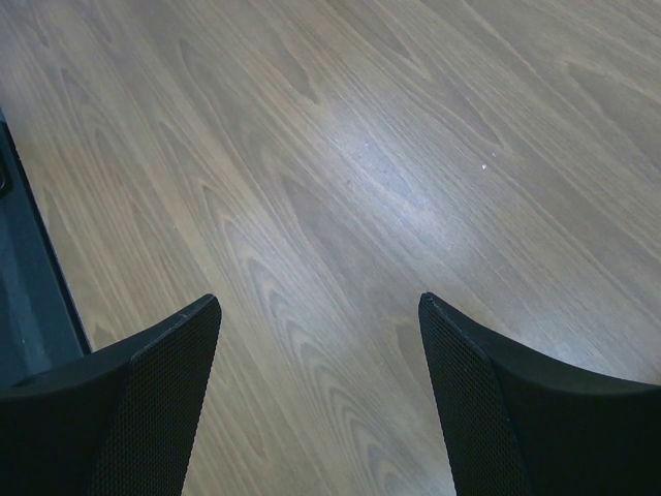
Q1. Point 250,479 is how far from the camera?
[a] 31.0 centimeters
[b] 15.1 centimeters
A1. a

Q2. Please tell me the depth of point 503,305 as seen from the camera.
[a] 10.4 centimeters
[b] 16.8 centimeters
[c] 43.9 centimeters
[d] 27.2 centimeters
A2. d

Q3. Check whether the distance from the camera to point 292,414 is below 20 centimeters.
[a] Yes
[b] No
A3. b

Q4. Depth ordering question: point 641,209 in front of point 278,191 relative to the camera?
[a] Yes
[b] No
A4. a

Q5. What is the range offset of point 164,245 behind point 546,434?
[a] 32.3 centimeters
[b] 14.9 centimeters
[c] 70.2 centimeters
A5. a

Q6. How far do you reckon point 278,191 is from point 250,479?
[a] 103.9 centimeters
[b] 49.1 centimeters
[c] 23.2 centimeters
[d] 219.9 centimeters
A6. c

